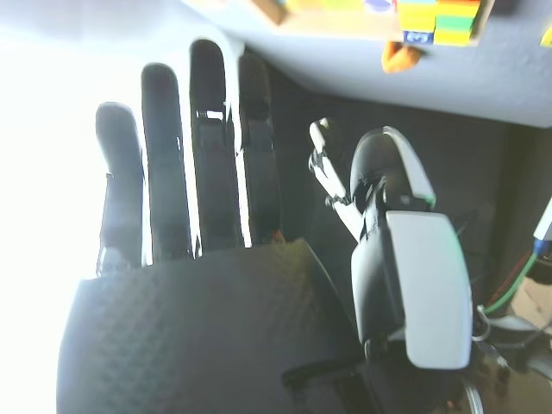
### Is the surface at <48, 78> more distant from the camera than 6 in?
yes

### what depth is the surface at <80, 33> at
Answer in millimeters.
I'd estimate 351 mm.

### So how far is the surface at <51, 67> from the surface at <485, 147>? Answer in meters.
Roughly 0.991 m.

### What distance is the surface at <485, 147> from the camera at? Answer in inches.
The camera is 30.0 in from the surface at <485, 147>.

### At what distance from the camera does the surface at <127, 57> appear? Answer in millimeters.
395 mm from the camera.

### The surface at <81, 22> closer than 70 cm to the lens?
yes

